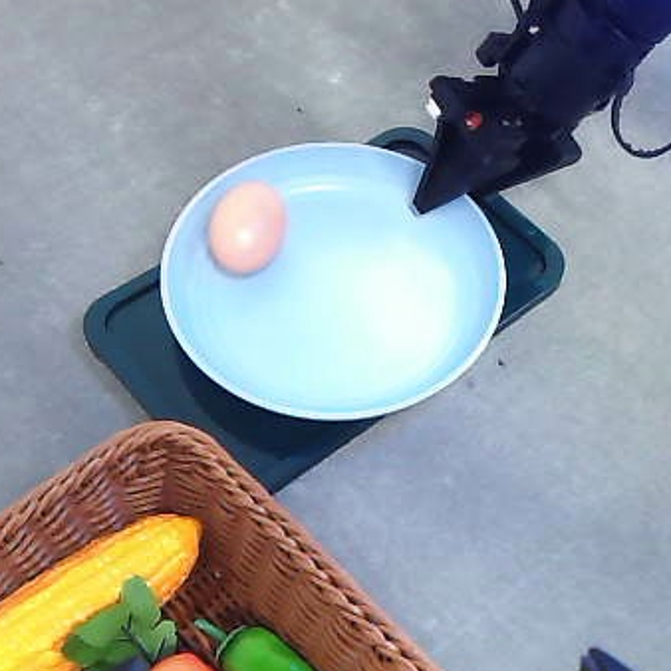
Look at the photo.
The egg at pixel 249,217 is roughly 4.4 cm across.
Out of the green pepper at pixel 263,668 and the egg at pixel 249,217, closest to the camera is the green pepper.
